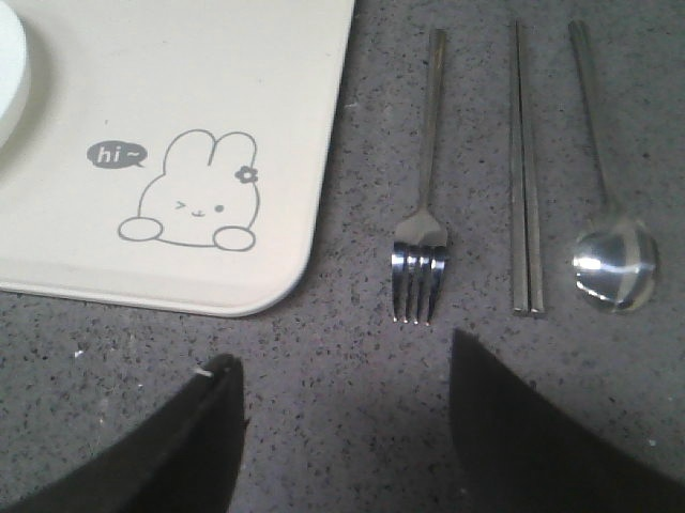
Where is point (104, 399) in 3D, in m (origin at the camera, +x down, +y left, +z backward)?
(0.066, 0.099, -0.224)

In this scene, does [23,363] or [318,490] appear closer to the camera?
[318,490]

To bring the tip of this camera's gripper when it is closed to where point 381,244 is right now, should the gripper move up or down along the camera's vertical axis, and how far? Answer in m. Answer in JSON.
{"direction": "up", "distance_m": 0.032}

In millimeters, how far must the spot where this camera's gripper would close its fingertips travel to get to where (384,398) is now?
109

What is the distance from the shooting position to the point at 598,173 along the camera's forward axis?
265 mm

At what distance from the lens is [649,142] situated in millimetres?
272

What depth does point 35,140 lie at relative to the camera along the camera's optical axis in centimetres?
28.8

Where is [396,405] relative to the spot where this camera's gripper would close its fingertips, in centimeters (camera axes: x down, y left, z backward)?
(3.5, -2.1, -10.1)

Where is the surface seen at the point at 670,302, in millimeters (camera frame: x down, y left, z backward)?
(26, -145, -232)

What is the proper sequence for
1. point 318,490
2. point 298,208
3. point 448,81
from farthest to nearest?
point 448,81, point 298,208, point 318,490

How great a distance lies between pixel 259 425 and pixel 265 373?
0.84 inches

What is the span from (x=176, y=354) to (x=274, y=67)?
0.17 metres

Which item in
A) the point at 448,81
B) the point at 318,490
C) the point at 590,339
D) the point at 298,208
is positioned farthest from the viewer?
the point at 448,81

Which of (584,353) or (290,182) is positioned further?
(290,182)

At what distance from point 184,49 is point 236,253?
0.470 ft

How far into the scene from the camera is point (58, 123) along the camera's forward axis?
29.2 centimetres

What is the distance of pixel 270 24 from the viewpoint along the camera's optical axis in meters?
0.32

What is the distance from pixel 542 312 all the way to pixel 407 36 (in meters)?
0.18

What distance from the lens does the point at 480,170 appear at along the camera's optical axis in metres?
0.27

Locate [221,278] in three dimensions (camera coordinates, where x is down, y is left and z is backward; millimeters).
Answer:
(16, 55, -246)

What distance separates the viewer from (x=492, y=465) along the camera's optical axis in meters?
0.09

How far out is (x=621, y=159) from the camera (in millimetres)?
268

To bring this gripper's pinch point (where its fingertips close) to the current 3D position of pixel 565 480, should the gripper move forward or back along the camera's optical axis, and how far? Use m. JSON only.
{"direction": "back", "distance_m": 0.050}

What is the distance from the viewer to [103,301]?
23.8 centimetres

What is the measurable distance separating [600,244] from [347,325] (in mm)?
123

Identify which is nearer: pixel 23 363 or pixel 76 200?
pixel 23 363

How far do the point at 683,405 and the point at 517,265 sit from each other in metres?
0.08
